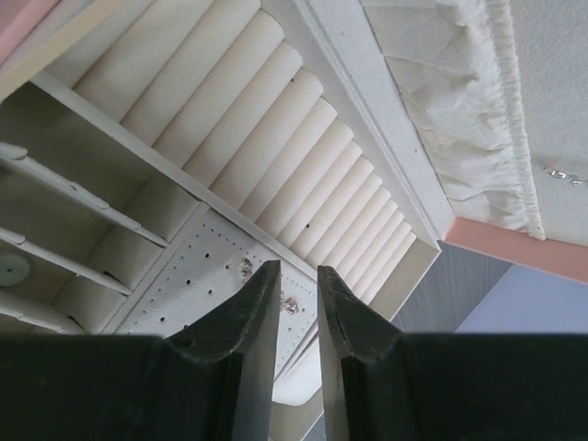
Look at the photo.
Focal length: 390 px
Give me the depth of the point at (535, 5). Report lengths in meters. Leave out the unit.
0.103
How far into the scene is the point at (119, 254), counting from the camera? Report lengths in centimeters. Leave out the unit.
14.0
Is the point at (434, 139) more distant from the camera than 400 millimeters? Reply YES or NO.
NO
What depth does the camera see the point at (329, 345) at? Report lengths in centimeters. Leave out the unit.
8.1
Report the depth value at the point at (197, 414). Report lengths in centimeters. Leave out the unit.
5.0
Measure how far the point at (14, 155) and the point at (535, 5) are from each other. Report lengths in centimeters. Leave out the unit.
14.0
